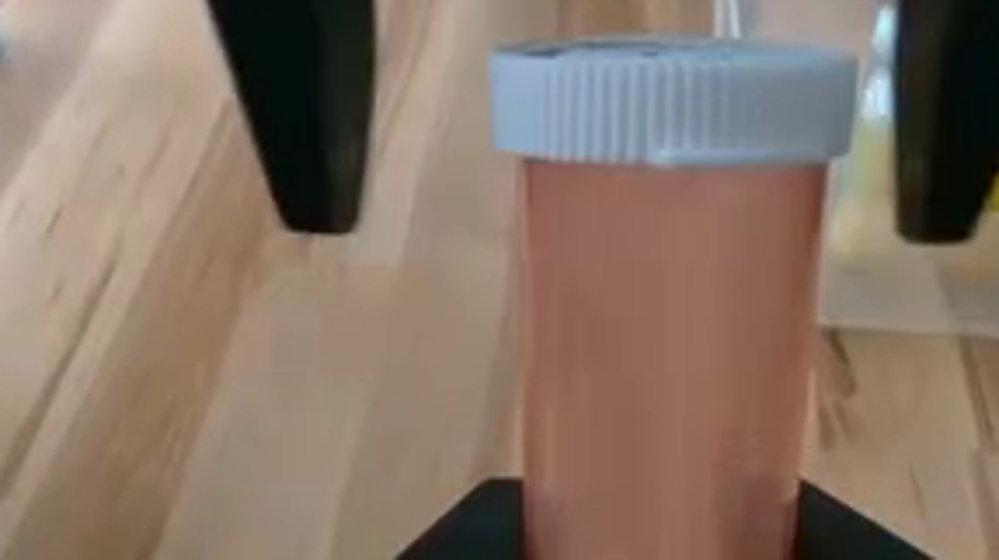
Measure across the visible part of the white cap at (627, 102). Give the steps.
Actual size ≈ 2.6 cm
Opposite edges: (492, 102), (854, 102)
Size in pixels = 854 - 492 = 362 px
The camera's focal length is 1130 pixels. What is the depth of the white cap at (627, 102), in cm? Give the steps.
Depth = focal length * actual size / size in pixels = 1130 * 2.6 / 362 = 8.1 cm
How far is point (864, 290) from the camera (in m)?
0.348
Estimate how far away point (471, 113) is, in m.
0.413
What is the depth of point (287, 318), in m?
0.346
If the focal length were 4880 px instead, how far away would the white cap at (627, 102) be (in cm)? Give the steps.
Depth = focal length * actual size / size in pixels = 4880 * 2.6 / 362 = 35.0 cm
